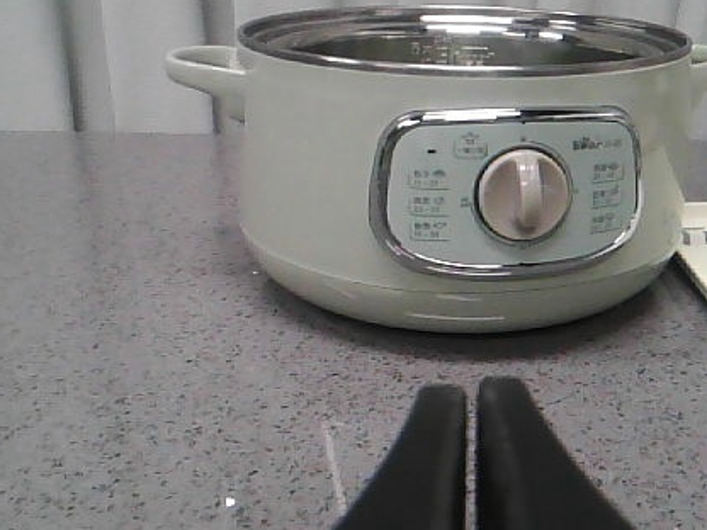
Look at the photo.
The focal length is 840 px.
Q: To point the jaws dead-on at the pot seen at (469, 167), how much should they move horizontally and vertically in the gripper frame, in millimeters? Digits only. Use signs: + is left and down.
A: [-6, 34]
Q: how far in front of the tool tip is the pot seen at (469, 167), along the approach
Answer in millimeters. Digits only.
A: 234
